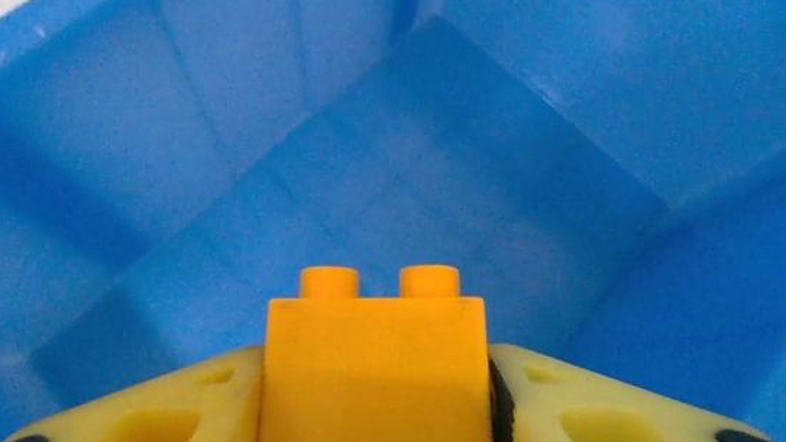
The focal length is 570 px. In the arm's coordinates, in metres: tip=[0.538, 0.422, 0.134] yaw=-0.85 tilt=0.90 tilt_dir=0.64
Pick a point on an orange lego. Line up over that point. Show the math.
Orange lego: at (378, 393)
Going straight down, the gripper lands at: (380, 376)
Offset right in the image ~ -0.002 m
Offset up in the image ~ -0.004 m
Image right, in the arm's axes = (cos(yaw), sin(yaw)) = (cos(-0.85), sin(-0.85)) = (0.660, -0.751)
Image up, in the arm's axes = (-sin(yaw), cos(yaw)) = (0.751, 0.660)
Move = offset right * image right + offset up * image up = -0.002 * (0.660, -0.751) + (-0.004) * (0.751, 0.660) = (-0.004, -0.001) m
Target = tip + move = (0.538, 0.422) + (-0.004, -0.001) = (0.534, 0.421) m
Distance to move = sqrt((-0.004)**2 + (-0.001)**2) = 0.004 m
Lined up already (within 0.02 m)? 0.004 < 0.02, so yes
